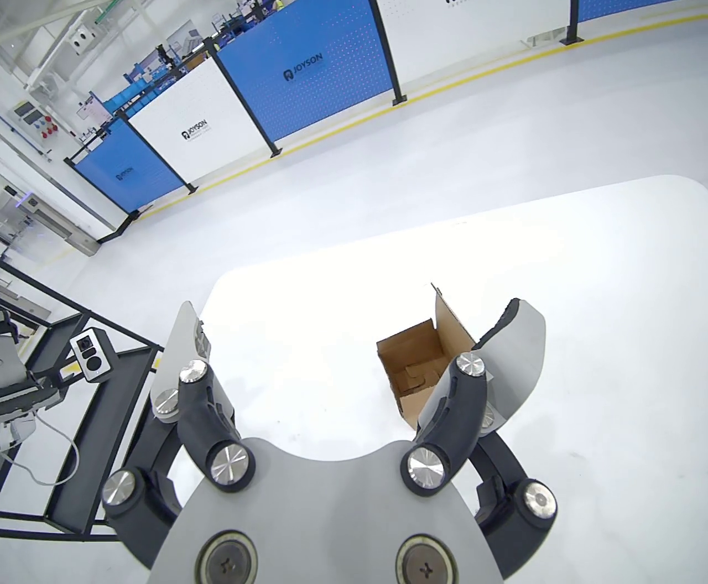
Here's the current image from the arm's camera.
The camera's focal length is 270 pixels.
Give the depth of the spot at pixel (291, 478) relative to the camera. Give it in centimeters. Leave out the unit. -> 6
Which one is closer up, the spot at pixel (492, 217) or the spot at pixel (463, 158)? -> spot at pixel (492, 217)
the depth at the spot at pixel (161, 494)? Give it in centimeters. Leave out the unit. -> 7
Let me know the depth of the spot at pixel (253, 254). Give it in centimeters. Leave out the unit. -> 204
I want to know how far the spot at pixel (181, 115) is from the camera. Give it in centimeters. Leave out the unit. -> 272
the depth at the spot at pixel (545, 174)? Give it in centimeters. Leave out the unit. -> 134
